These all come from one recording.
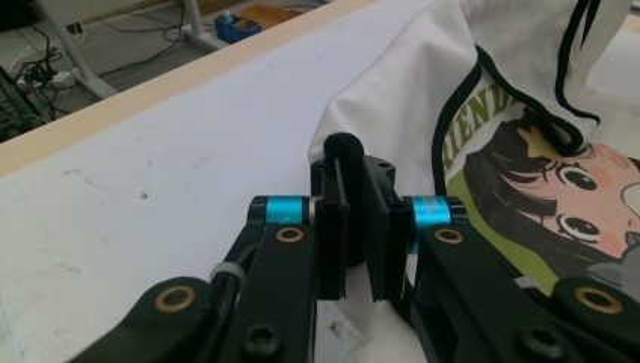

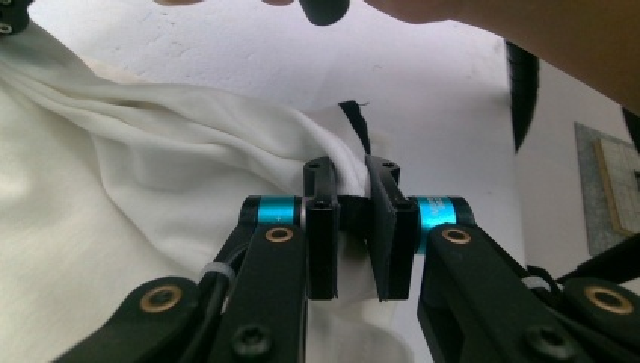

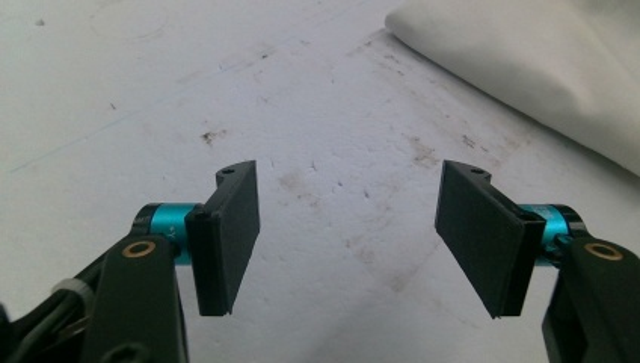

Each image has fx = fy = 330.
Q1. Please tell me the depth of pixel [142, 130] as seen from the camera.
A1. The camera is 17.2 centimeters from pixel [142, 130].

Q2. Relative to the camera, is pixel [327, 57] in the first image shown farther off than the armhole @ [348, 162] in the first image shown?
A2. Yes

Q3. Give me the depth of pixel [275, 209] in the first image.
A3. About 9.0 centimeters.

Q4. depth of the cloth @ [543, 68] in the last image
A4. 19.4 centimeters or so.

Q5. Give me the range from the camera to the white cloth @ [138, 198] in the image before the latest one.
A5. It's 13.7 centimeters away.

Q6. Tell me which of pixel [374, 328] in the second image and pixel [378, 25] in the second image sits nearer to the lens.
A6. Pixel [374, 328] in the second image is closer to the camera.

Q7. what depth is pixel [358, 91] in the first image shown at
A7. Maybe 15.3 centimeters.

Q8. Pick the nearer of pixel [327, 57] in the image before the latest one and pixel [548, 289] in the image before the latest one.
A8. Pixel [548, 289] in the image before the latest one, I think.

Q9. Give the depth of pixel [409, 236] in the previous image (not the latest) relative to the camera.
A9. It's about 8.1 centimeters away.

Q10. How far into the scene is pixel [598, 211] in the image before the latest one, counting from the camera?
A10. 108.3 centimeters from the camera.

